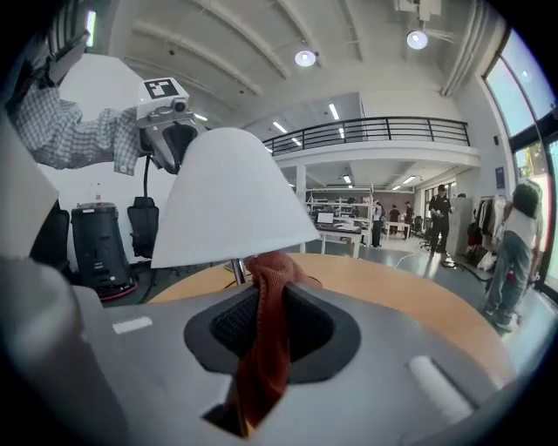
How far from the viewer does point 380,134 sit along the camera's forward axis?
2.468 meters

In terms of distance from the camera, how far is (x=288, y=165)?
152.16 inches

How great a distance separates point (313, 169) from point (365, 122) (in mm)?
2104

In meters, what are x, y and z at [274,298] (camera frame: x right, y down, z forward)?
(-0.003, 0.064, 0.097)

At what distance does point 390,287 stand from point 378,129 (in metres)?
4.023

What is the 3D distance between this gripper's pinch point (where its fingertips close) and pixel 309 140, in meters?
4.575

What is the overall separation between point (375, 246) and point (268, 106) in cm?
589.4

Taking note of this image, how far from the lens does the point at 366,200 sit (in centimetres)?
299.1

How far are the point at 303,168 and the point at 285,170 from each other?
70.9 cm

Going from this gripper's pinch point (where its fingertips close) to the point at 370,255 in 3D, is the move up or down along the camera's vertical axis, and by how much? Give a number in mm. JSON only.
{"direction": "down", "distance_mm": 771}

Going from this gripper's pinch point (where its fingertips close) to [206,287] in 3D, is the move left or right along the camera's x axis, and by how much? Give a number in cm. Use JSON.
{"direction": "left", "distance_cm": 23.0}

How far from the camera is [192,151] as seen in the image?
0.118 meters

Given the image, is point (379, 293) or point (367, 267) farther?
point (367, 267)

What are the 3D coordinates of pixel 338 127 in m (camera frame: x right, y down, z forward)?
(1.778, -2.679, 3.164)

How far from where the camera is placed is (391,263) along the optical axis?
2.041 m

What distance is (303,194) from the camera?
12.091ft

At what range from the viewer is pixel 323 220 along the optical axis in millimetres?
1963

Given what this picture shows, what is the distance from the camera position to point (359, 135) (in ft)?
9.742

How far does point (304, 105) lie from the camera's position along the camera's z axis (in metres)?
3.725

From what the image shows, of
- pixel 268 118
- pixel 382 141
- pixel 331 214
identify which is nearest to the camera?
pixel 331 214

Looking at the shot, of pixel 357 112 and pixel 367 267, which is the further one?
pixel 357 112

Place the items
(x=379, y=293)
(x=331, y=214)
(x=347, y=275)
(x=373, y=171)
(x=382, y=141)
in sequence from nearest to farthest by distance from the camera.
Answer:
(x=379, y=293) → (x=347, y=275) → (x=331, y=214) → (x=382, y=141) → (x=373, y=171)

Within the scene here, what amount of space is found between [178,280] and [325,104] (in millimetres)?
5975

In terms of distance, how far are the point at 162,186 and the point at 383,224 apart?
17.476 feet

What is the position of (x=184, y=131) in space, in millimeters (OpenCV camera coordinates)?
(-151, -142, 163)

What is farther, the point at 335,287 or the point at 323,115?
the point at 323,115

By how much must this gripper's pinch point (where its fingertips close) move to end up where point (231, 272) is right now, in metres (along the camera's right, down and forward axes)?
(-0.179, 0.160, 0.387)
